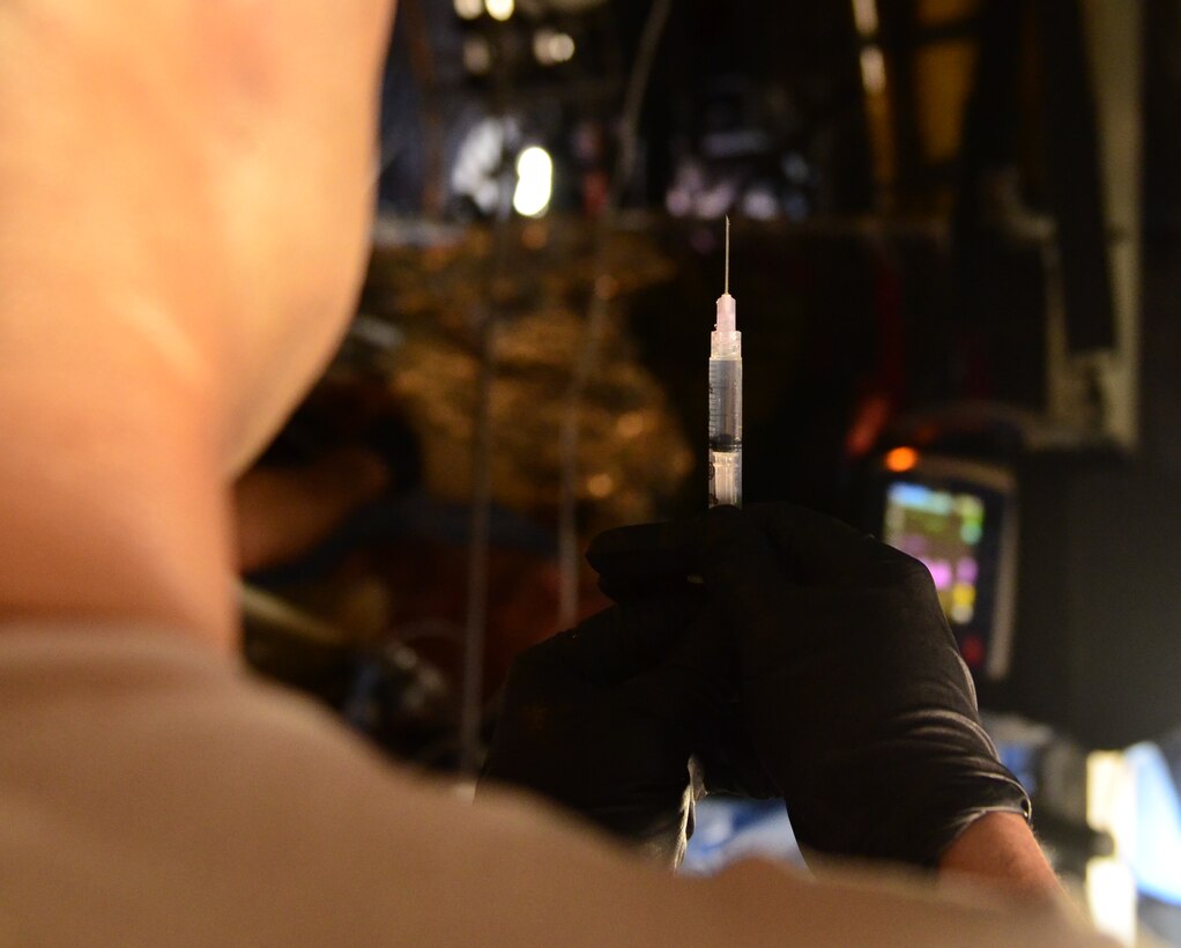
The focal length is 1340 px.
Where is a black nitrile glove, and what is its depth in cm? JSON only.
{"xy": [837, 675], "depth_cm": 40.2}
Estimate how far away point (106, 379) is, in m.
0.448
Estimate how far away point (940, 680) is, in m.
0.409
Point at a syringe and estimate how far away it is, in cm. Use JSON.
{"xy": [727, 400], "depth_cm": 44.3}
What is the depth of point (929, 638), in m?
0.410
